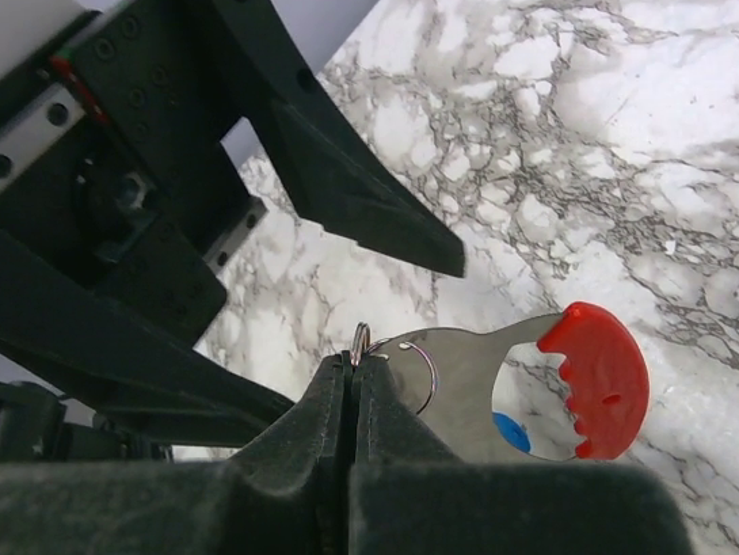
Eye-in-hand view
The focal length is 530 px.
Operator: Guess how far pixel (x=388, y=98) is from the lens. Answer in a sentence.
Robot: From where the picture was taken, pixel (x=388, y=98) is about 0.506 meters away.
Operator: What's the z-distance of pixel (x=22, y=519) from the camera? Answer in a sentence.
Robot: Pixel (x=22, y=519) has a depth from the camera of 0.031 meters.
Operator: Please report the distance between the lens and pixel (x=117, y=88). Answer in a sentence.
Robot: The camera is separated from pixel (x=117, y=88) by 0.144 meters.
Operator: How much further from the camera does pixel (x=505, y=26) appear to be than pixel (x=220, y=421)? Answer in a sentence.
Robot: Along the optical axis, pixel (x=505, y=26) lies beyond pixel (x=220, y=421) by 0.274 meters.
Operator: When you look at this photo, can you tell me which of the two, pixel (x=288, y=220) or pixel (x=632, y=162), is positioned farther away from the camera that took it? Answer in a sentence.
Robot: Of pixel (x=288, y=220) and pixel (x=632, y=162), the one farther from the camera is pixel (x=288, y=220).
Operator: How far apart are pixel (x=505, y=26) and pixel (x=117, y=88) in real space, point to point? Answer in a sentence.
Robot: Going straight from pixel (x=505, y=26) to pixel (x=117, y=88) covers 0.379 meters.
